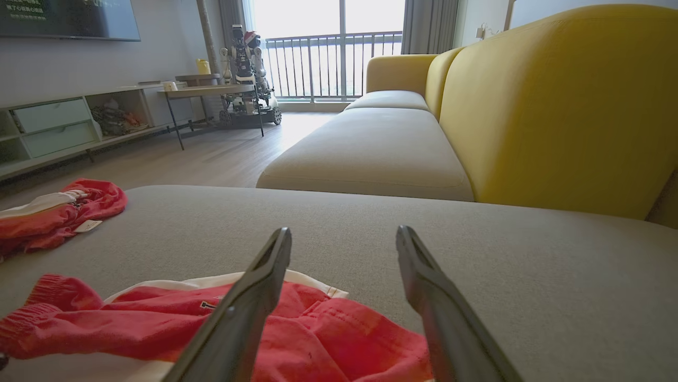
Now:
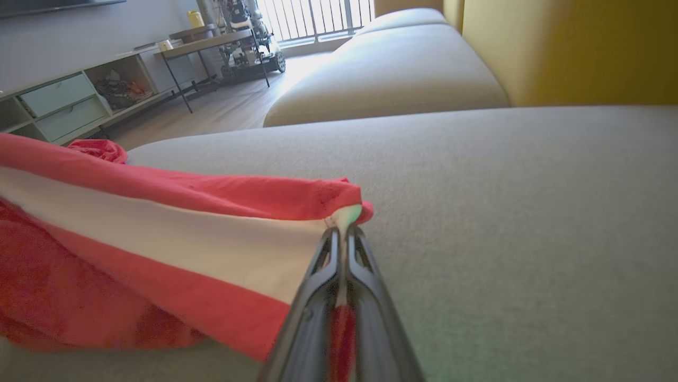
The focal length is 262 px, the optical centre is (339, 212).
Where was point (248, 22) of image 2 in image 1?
[252, 78]
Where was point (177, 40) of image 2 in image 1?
[182, 82]
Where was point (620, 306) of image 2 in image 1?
out of view
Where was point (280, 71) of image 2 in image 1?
[276, 123]
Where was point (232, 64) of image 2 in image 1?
[230, 111]
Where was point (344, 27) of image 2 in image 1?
[338, 94]
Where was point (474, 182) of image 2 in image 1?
hidden
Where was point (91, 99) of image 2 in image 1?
[85, 123]
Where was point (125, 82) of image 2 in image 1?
[123, 112]
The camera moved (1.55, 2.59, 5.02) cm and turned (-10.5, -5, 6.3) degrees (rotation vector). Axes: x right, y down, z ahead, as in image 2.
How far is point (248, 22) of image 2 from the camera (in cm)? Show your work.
Match in image 1: (252, 78)
Lens distortion: small
With the camera's turn undone = (252, 78) rotated by (10.5, 5, -6.3) degrees = (250, 26)
Shift in y = 26 - 22 = 4 px, too small to triangulate
Estimated depth ~ 248.4 cm
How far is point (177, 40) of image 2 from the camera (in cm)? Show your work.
Match in image 1: (182, 82)
Lens distortion: small
With the camera's turn undone = (182, 82) rotated by (10.5, 5, -6.3) degrees = (180, 43)
Shift in x = 180 - 177 = 3 px, too small to triangulate
Estimated depth ~ 244.7 cm
